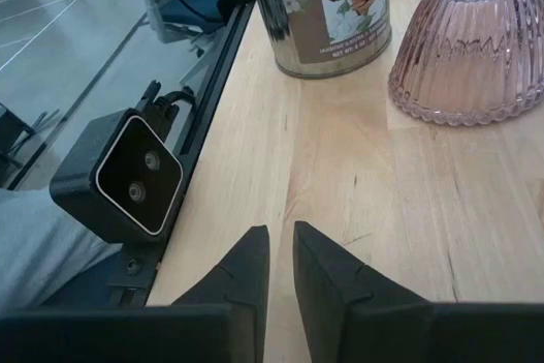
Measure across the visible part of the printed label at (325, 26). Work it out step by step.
True span ≈ 5.7 cm
Edges: (290, 26), (385, 26)
Apparent span = 385 − 290 = 95 px
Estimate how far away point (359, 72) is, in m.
0.200
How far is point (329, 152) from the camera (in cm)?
16.9
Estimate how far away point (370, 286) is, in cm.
6.5
